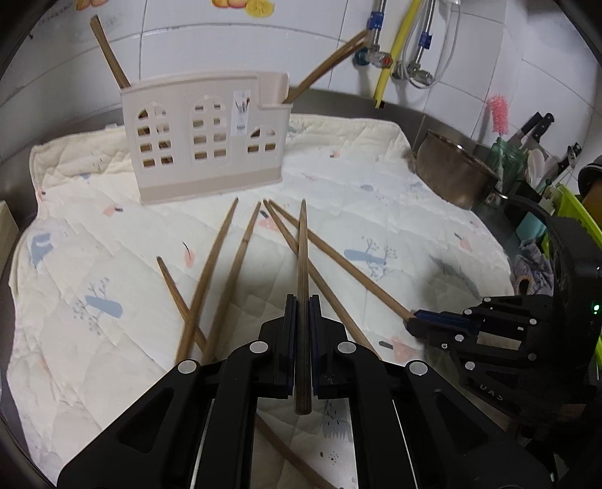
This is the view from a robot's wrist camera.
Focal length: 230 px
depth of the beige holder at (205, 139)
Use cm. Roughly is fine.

I'd say 21 centimeters.

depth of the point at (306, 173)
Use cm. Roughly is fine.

I'd say 33 centimeters.

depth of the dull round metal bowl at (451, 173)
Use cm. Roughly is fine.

I'd say 33 centimeters.

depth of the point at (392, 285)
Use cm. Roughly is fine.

I'd say 21 centimeters.

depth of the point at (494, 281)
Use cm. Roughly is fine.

I'd say 23 centimeters.

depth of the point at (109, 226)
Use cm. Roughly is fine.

I'd say 19 centimeters.

